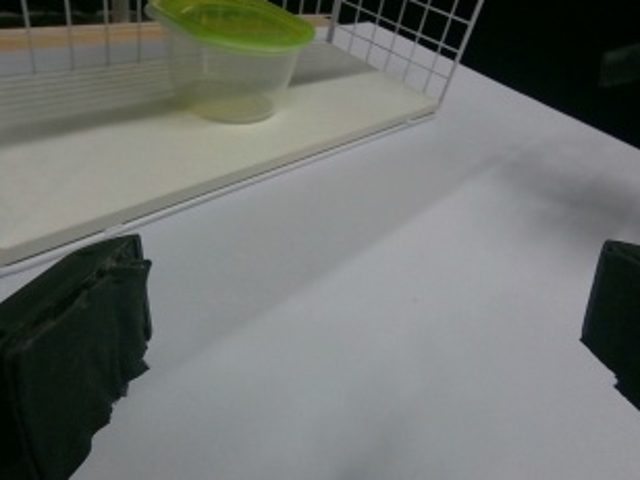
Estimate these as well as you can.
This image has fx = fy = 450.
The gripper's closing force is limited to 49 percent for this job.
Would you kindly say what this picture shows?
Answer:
It shows a gripper's view of a lidded plastic container resting on a pale shelf with wire grid sides.
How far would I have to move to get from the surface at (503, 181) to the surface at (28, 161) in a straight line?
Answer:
About 339 millimeters.
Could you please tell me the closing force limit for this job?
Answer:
The closing force limit is 49 percent.
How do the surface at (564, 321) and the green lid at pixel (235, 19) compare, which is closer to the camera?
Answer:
The nearer one is the surface at (564, 321).
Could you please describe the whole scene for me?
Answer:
A clear plastic container with a green lid sits on a pale board edged by a white wire grid, on top of a white surface. Two dark gripper fingers with ragged edges reach in from the left and right sides. The background beyond the surface is mostly black.
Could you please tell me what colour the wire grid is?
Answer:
White
